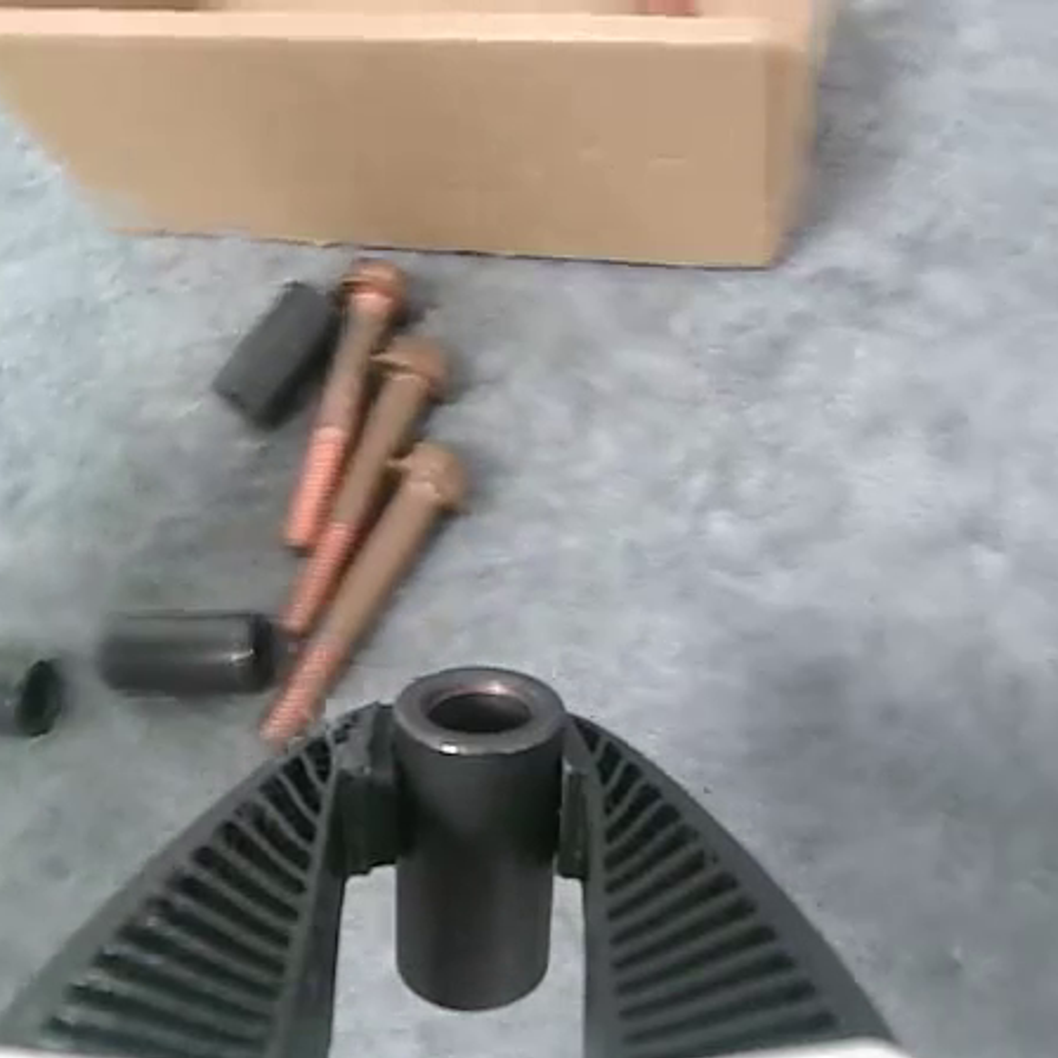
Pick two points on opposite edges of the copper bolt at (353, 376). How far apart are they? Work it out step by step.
Physical span ~ 7.1 cm
Edges: (315, 537), (381, 259)
Span in pixels = sqrt((381 - 315)**2 + (537 - 259)**2) = 286 px
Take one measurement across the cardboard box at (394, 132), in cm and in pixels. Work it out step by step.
Physical span ~ 18.7 cm
Edges: (34, 132), (811, 132)
Span in pixels = 811 - 34 = 777 px
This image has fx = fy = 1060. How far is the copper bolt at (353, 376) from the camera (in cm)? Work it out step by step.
Distance from the camera = focal length * physical span / span in pixels = 1060 * 7.1 / 286 = 26.3 cm
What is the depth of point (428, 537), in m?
0.245
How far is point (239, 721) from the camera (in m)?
0.236
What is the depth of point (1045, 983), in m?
0.190
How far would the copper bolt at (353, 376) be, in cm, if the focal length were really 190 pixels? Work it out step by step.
Distance from the camera = focal length * physical span / span in pixels = 190 * 7.1 / 286 = 4.7 cm
